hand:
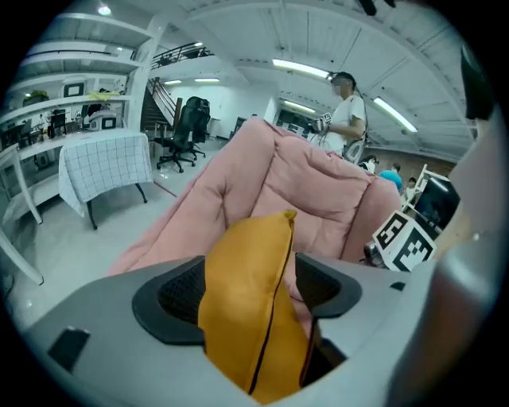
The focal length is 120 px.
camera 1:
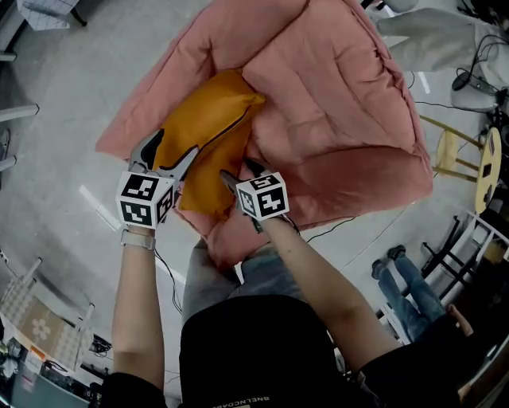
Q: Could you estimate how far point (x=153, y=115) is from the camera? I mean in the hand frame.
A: 2.860 meters.
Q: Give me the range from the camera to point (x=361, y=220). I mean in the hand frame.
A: 0.317 meters.
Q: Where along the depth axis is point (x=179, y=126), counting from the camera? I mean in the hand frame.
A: 1.290 meters.
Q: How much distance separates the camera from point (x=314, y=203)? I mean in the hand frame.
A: 0.357 meters.
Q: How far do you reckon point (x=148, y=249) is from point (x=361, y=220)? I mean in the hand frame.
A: 0.557 meters.
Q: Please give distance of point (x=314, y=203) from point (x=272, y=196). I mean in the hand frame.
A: 0.138 meters.
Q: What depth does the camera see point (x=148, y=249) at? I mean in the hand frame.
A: 0.150 meters.
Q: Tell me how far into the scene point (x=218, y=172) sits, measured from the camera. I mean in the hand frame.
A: 0.280 meters.
